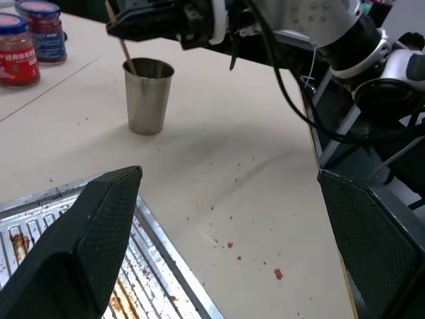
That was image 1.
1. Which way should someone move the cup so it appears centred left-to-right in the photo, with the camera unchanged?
right
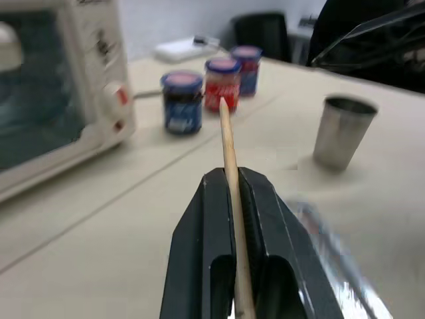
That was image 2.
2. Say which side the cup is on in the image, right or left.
right
